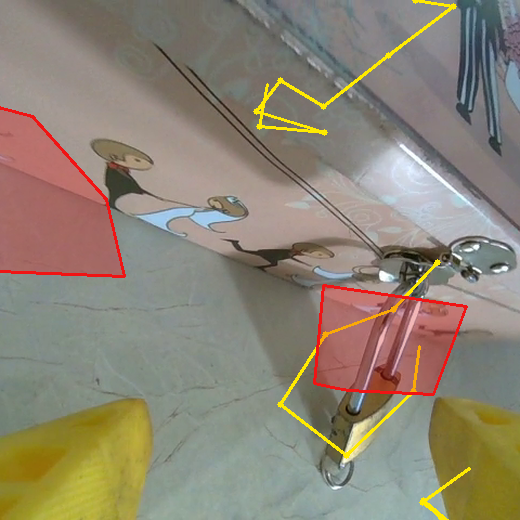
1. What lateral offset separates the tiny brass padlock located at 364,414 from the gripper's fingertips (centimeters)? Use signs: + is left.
-2.5
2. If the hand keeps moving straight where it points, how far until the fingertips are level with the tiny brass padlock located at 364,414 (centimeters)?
3.7
